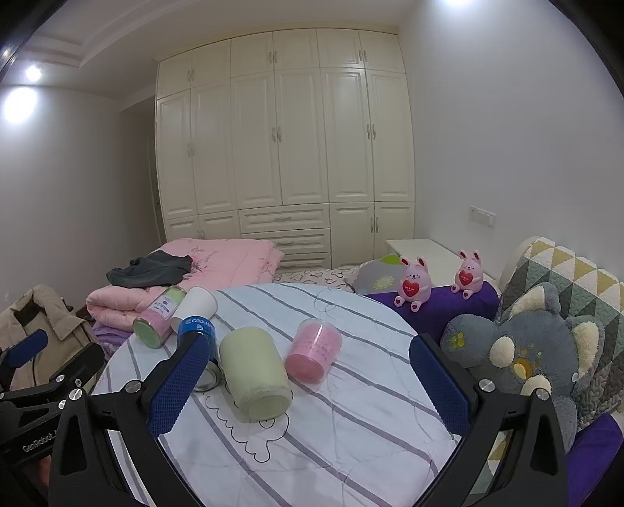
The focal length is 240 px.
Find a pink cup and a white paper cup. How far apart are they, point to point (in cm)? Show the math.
Pink cup: pixel (317, 342), depth: about 29.3 cm
White paper cup: pixel (200, 302), depth: about 40.1 cm
Gap in the image plane: about 20.8 cm
Depth gap = 40.1 - 29.3 = 10.8 cm
Total distance = sqrt(gap in the image plane^2 + depth gap^2) = sqrt(20.8^2 + 10.8^2) = 23.4 cm
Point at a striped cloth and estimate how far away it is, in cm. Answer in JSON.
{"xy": [365, 437], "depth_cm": 20.2}
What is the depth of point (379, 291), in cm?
113.2
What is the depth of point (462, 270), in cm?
71.8
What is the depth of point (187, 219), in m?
2.011
